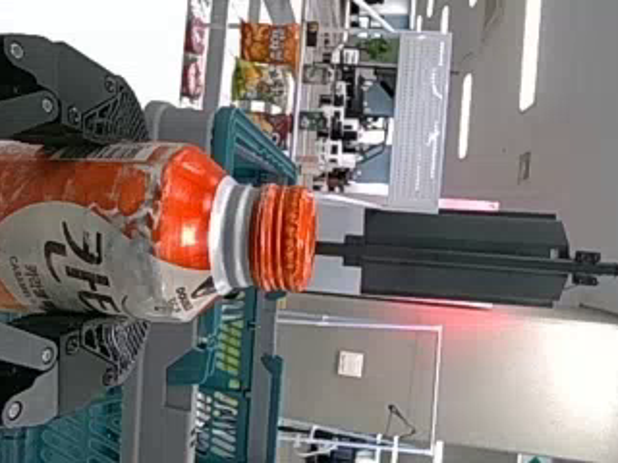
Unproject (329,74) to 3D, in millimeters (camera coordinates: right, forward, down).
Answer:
(69, 1438, -542)

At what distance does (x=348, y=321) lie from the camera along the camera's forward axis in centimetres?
204.9

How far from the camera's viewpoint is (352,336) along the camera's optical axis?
2.243 m

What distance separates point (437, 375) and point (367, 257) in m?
0.913

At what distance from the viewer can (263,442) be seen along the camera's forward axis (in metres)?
0.568

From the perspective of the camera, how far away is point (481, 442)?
214.6 cm

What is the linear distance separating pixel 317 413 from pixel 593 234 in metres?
2.161

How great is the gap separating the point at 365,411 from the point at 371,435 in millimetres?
115

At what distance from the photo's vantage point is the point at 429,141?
1622 mm

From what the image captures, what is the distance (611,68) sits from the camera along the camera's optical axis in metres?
2.886

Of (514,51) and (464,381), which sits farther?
(514,51)

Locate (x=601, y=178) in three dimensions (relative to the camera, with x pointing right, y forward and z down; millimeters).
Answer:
(1960, 2821, -356)

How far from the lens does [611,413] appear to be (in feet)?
6.800

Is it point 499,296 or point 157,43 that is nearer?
point 157,43

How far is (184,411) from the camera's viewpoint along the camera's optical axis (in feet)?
1.077

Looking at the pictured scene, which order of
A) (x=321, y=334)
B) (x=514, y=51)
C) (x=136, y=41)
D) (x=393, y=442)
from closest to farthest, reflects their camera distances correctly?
1. (x=136, y=41)
2. (x=393, y=442)
3. (x=321, y=334)
4. (x=514, y=51)

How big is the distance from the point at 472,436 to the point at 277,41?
2.107m

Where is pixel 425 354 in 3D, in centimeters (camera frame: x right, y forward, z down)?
(60.9, 219.8, 64.1)

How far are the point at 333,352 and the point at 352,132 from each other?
5745 millimetres

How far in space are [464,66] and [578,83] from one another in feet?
9.543

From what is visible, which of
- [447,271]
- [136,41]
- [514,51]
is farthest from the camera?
[514,51]

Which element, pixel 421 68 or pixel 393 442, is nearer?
pixel 421 68

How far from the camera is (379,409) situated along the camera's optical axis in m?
2.214
